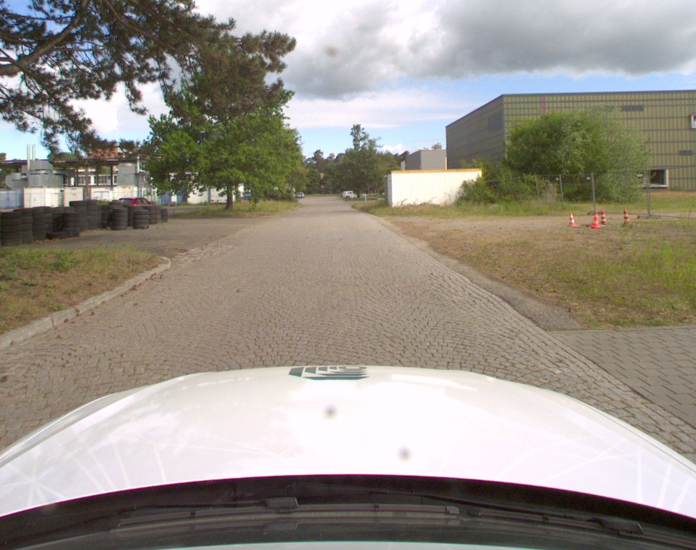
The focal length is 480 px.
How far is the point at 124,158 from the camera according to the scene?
1388 centimetres

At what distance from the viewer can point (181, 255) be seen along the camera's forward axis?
1148 centimetres

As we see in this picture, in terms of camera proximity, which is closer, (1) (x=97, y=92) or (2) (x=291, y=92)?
(1) (x=97, y=92)

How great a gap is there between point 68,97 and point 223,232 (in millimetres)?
7146

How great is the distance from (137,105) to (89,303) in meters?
6.01

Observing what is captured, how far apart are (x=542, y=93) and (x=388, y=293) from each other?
45.4m

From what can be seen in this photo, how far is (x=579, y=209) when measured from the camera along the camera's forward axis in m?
26.0

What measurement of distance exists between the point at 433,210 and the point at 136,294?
2293 centimetres

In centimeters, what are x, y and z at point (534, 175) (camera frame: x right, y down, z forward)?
(1165, -619, 2979)

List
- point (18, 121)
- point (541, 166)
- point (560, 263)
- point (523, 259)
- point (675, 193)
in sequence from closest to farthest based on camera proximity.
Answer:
point (560, 263) → point (523, 259) → point (18, 121) → point (541, 166) → point (675, 193)

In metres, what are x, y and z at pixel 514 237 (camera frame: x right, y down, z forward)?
(4.88, -1.14, 14.40)

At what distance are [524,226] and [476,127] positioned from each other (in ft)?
131

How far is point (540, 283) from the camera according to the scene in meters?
7.89

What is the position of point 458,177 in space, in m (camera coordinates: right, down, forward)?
(7.41, -6.52, 31.92)

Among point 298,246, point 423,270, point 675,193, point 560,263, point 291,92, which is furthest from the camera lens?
point 675,193

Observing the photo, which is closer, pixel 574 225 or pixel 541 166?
pixel 574 225

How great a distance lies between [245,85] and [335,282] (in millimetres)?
6956

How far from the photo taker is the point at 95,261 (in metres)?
8.75

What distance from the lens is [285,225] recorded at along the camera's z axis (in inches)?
877

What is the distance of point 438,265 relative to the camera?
379 inches

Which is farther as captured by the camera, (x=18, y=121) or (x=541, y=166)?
(x=541, y=166)

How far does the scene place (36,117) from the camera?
43.6ft

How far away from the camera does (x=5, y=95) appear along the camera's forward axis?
1236 cm
